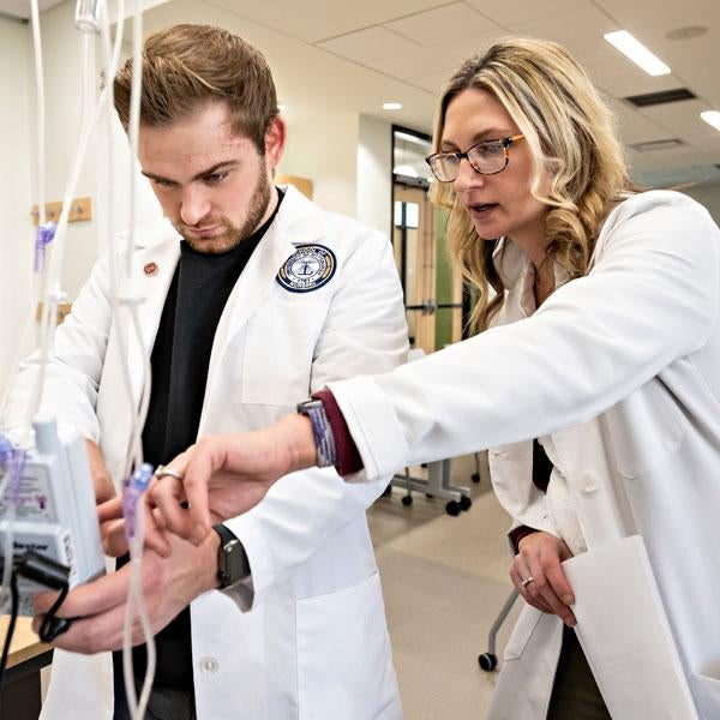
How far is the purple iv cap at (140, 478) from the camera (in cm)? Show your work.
Edge pixels: (146, 463), (134, 490)
Real size ≈ 2.1 cm
Size in the image = √((146 - 134)² + (490 - 463)²) = 30 px
Focal length ≈ 650 px
Distance = focal length × real size / size in the image = 650 × 2.1 / 30 = 45.5 cm
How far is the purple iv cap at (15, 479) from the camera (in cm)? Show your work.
Edge pixels: (20, 449), (7, 508)
Real size ≈ 4.6 cm
Size in the image = √((20 - 7)² + (508 - 449)²) = 60 px
Distance = focal length × real size / size in the image = 650 × 4.6 / 60 = 49.8 cm
